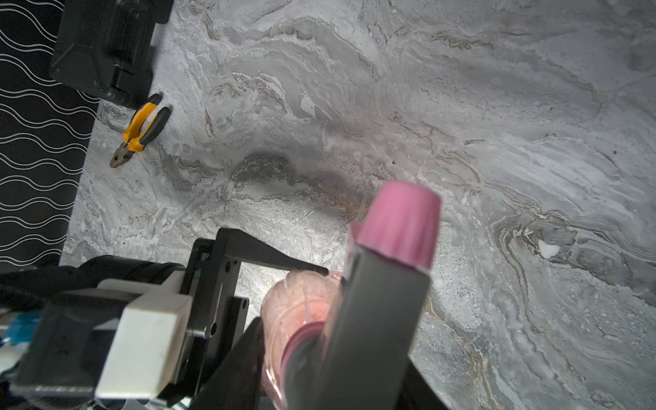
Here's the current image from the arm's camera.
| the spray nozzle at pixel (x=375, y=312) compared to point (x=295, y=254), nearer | spray nozzle at pixel (x=375, y=312) |
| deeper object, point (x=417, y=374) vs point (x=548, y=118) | point (x=548, y=118) |
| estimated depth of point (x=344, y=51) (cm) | 34.9 |
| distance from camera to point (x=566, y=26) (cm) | 27.5 |
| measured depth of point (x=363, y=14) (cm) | 34.3 |
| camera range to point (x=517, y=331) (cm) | 27.9 |
